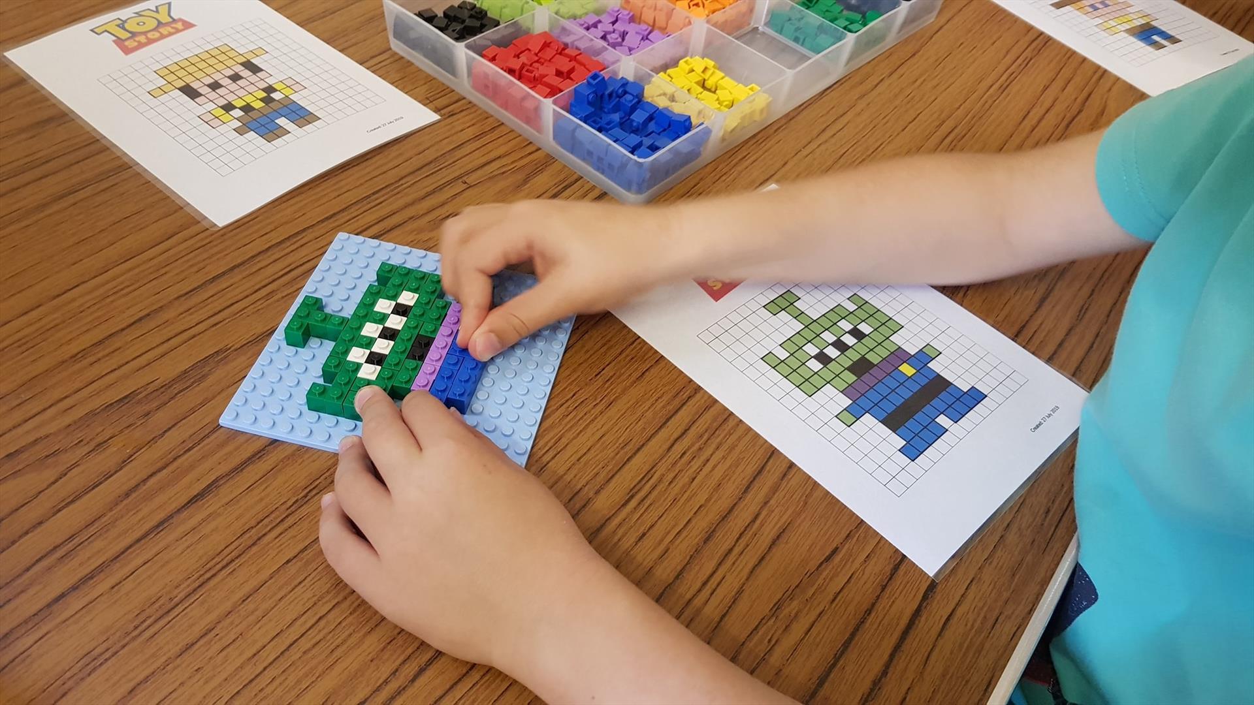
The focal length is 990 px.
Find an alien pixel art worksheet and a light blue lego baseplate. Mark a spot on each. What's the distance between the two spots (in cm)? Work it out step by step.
Alien pixel art worksheet: at (874, 398), depth ≈ 43.2 cm
Light blue lego baseplate: at (341, 295), depth ≈ 43.2 cm
Offset in the image plane ≈ 23.6 cm
Depth offset = 43.2 - 43.2 = 0.0 cm
Distance = √(offset in the image plane² + depth offset²) = √(23.6² + 0.0²) = 23.6 cm
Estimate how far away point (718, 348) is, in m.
0.440
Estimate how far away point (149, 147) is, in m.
0.479
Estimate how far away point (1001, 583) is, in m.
0.385
